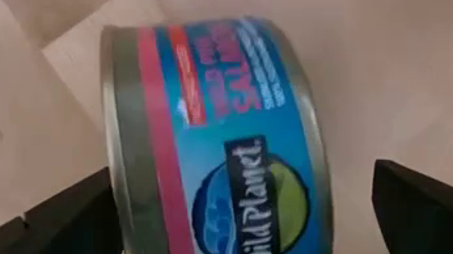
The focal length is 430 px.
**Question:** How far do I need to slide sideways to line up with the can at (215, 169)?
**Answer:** left by 0.4 in

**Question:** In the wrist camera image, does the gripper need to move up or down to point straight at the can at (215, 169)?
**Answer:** up

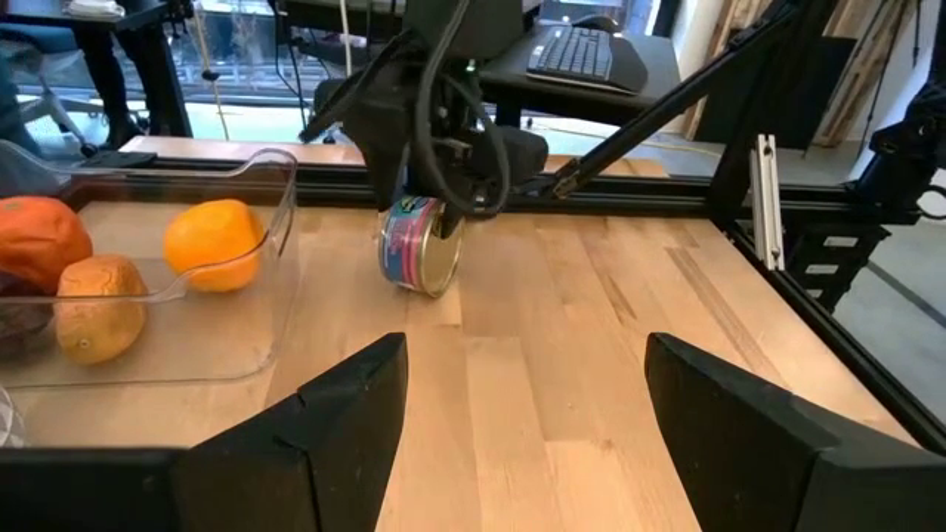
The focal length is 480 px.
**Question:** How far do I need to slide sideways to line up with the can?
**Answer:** left by 2.2 in

